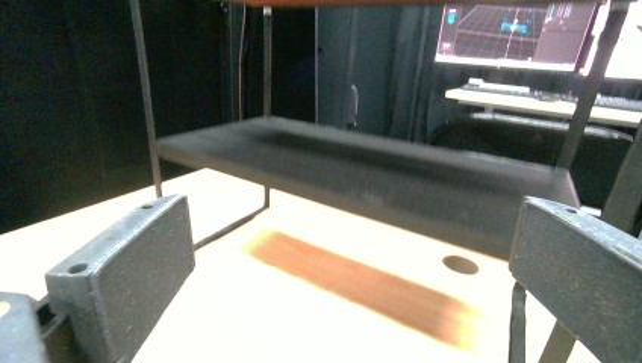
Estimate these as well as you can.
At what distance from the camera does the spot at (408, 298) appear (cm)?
About 28.2 cm.
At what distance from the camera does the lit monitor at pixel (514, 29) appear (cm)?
About 166.8 cm.
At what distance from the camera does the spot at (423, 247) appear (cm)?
About 35.5 cm.
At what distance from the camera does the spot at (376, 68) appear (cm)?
About 205.3 cm.
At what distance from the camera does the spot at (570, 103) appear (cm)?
About 137.7 cm.
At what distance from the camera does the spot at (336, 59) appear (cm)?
About 177.3 cm.
